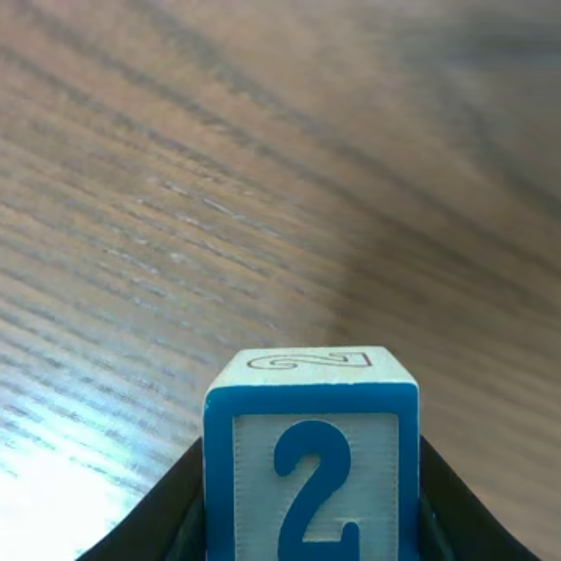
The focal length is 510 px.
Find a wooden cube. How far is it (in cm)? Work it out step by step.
Pixel: (309, 407)
Edge pixels: (204, 454), (418, 454)
Size in the image = 418 - 204 = 214 px
Real size ≈ 3.2 cm
Distance from the camera = focal length · real size / size in the image = 510 · 3.2 / 214 = 7.6 cm
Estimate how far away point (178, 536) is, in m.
0.064
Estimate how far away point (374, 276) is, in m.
0.154
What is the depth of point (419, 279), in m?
0.154
